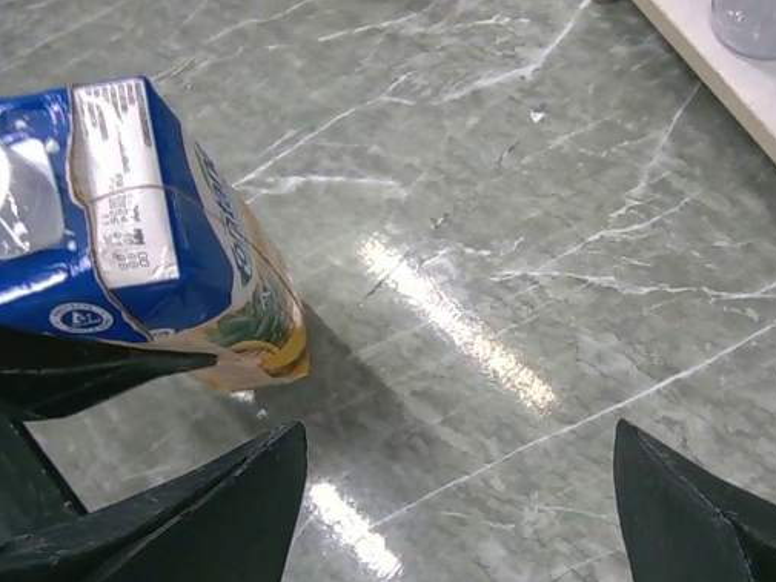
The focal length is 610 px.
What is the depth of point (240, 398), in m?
0.41
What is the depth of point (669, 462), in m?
0.11
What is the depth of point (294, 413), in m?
0.40
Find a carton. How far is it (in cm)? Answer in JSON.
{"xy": [116, 235], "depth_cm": 18.3}
